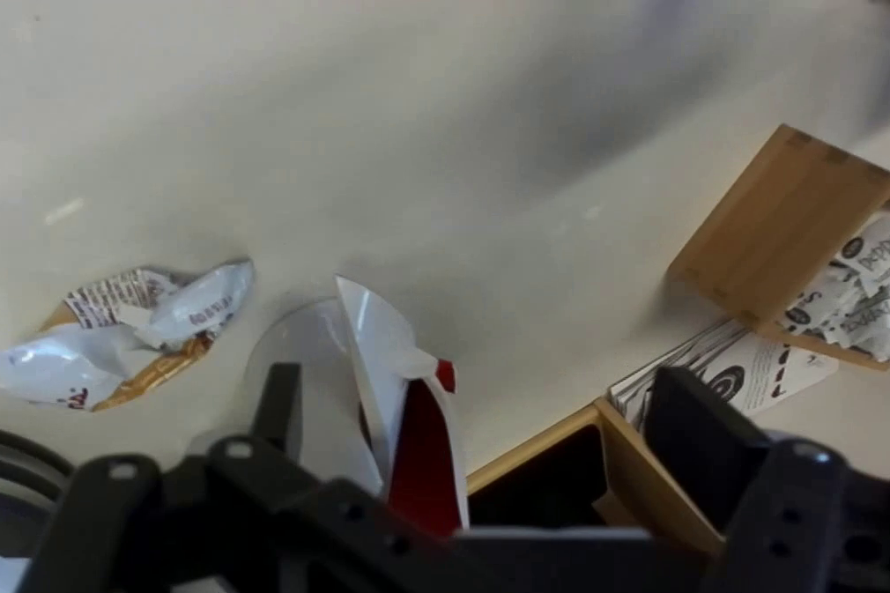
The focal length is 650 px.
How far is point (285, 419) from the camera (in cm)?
12.7
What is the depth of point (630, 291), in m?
0.364
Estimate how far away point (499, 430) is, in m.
0.401
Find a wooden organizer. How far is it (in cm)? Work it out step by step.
Pixel: (802, 199)
Edge pixels: (770, 337), (853, 155)
Apparent size = √((853 - 770)² + (337 - 155)²) = 200 px
Real size ≈ 9.2 cm
Distance = focal length × real size / apparent size = 650 × 9.2 / 200 = 29.9 cm
